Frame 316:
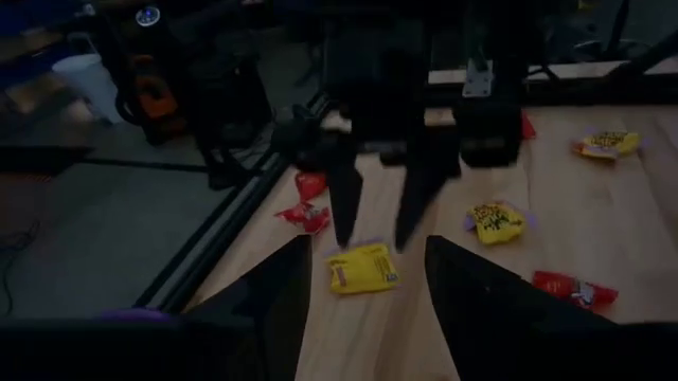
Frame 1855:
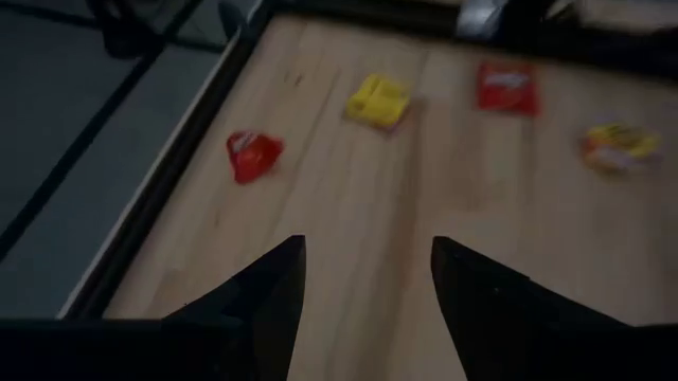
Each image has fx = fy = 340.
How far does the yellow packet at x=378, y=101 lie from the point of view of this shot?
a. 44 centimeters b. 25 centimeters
a
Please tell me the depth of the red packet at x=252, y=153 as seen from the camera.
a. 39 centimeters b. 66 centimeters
a
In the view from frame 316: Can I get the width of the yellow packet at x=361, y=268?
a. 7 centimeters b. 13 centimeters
a
